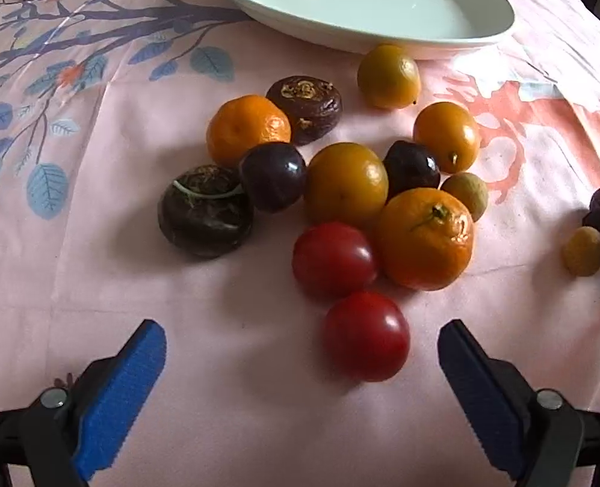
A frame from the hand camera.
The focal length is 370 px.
[request] Which is closer to the camera if you compare the glossy red round fruit near 365,335 and pixel 531,0?
[reply] glossy red round fruit near 365,335
[request] I want to know how far the small yellowish fruit near 584,251 is from the camera. [centimetres]
[reply] 14.3
[request] Determine whether pixel 135,297 is positioned at a distance of less than 34 cm from the camera. Answer yes or no.
[reply] yes
[request] Tell me the distance between the camera and pixel 209,328. [centimetres]
[reply] 13.9
